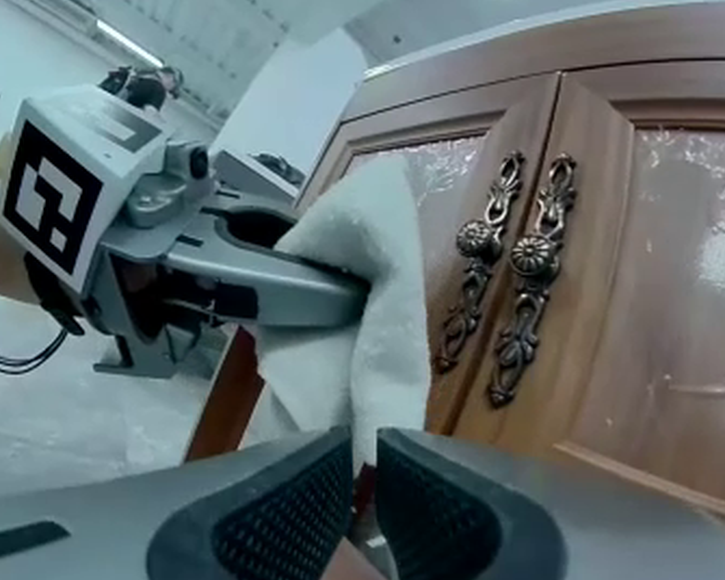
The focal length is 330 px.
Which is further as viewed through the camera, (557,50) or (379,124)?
(379,124)

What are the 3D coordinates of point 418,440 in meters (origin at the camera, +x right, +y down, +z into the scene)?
(0.017, 0.047, 0.096)

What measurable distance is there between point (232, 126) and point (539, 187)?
11.276 feet

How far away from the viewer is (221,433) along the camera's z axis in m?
0.39

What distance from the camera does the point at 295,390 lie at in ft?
0.51

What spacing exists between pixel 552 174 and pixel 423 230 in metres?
0.10

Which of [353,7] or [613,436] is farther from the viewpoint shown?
[353,7]

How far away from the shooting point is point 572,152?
0.532 feet

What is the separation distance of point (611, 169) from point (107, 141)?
25.1cm

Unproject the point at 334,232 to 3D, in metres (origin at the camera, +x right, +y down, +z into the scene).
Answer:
(-0.013, -0.026, 0.146)

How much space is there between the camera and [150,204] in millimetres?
134

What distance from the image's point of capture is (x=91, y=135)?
107 millimetres

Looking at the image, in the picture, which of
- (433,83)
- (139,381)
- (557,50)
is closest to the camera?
(557,50)

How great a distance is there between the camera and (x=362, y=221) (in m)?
0.13

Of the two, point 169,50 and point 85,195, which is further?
point 169,50

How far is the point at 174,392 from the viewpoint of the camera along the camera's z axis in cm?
92.4

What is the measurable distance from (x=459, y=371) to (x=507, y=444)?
0.145 ft

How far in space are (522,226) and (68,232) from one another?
22.8 cm

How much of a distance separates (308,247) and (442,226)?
107 millimetres

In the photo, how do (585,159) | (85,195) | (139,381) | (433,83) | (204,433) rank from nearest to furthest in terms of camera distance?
(85,195), (585,159), (433,83), (204,433), (139,381)

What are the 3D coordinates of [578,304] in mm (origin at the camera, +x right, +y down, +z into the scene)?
(103, 8, 139)

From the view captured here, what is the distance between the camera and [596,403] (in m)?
0.12

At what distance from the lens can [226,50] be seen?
395.7 cm
